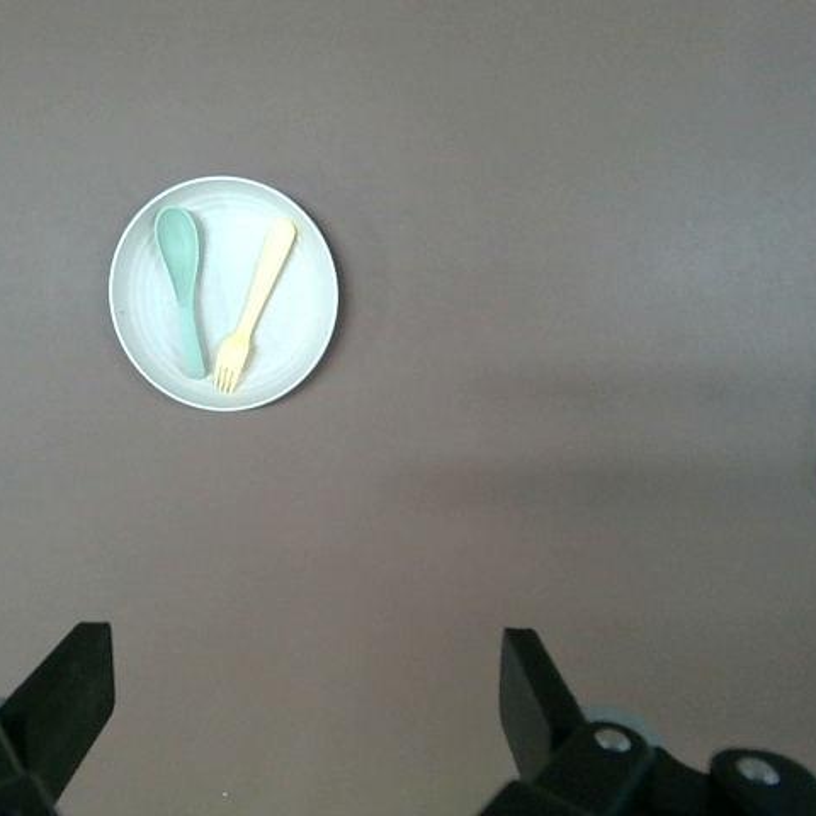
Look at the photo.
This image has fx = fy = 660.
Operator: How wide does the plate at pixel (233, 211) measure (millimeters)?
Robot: 200
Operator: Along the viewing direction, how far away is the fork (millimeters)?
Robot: 583
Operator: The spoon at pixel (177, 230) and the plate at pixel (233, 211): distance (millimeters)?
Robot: 51
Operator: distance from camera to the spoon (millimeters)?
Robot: 566
